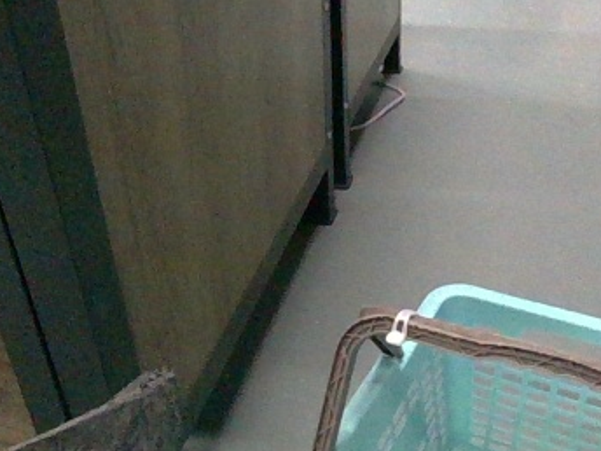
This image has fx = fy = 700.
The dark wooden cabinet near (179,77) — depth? 0.535 m
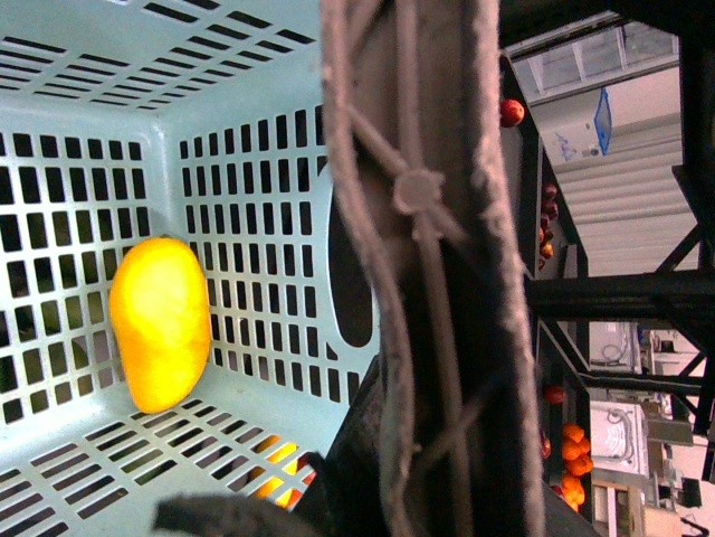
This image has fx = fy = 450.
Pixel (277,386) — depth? 0.309 m
